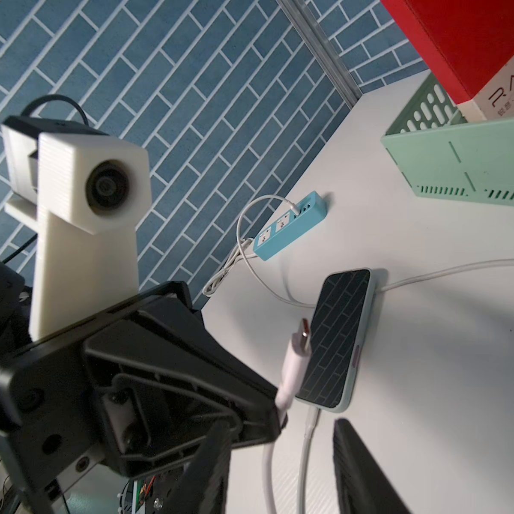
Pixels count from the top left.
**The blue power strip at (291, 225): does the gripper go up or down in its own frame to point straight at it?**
down

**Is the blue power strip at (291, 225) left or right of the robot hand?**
right

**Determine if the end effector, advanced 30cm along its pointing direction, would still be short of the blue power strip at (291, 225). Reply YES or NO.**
YES

